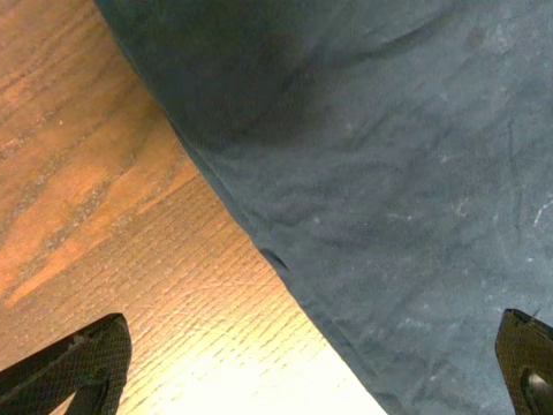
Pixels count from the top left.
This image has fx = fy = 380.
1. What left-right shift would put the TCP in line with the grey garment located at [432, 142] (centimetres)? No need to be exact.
To be in line with the grey garment located at [432, 142], the fingertips should slide 7 cm to the right.
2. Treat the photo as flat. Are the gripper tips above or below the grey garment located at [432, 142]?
In the photo, the gripper tips are below the grey garment located at [432, 142].
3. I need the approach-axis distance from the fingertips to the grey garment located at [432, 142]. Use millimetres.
The gripper's remaining advance to be level with the grey garment located at [432, 142] is 135 mm.
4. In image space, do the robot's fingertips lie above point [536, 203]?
No.
